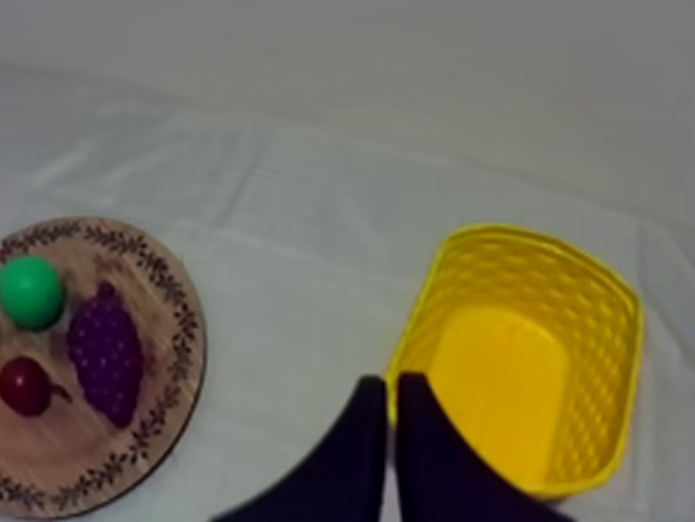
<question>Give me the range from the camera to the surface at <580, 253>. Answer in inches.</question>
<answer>That's 17.7 in.</answer>
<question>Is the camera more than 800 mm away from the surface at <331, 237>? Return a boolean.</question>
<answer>false</answer>
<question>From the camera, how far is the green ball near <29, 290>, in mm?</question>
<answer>I'd estimate 465 mm.</answer>
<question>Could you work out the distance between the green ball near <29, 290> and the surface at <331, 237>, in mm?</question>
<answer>My estimate is 297 mm.</answer>
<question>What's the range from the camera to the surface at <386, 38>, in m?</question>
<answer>About 0.567 m from the camera.</answer>
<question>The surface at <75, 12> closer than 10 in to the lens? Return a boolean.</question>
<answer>false</answer>
